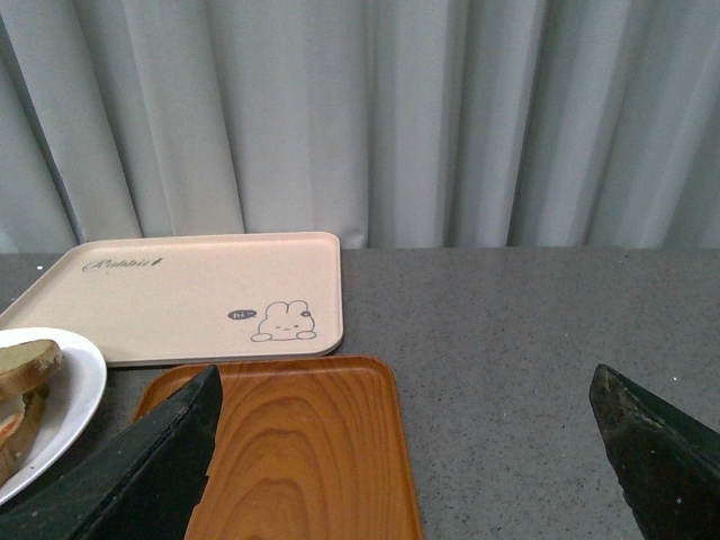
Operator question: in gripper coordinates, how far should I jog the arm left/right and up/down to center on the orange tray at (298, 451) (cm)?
left 5.7 centimeters and down 22.8 centimeters
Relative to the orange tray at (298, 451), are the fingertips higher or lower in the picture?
higher
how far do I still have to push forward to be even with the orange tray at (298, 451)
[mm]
160 millimeters
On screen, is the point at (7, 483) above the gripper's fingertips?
no
